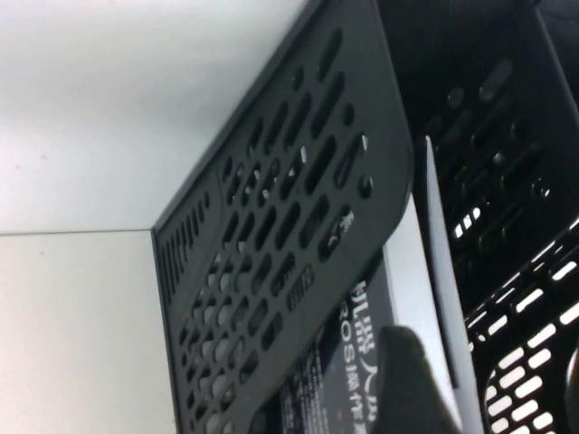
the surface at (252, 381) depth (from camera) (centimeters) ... 25.8
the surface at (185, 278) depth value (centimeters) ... 35.5
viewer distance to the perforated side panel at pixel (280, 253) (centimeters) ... 23.3
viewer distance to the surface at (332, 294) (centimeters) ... 19.4
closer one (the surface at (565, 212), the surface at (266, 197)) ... surface at (565, 212)
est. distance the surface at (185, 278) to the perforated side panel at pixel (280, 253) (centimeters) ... 13.9
